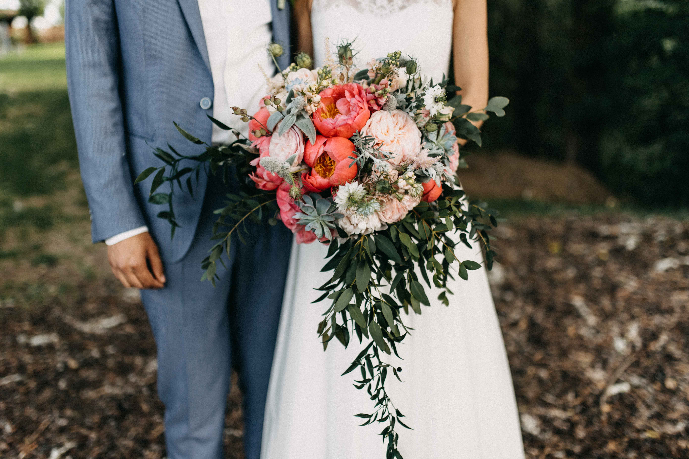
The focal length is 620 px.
Would the pink peony located at x=342, y=111 go between two walls 4.6 centimetres apart? True or false? False
What is the distance between the camera and the pink peony located at x=342, y=111? Measure in cm. 105.2 centimetres
What's the camera's distance to the white shirt cuff? Measure in cm. 124.9 centimetres
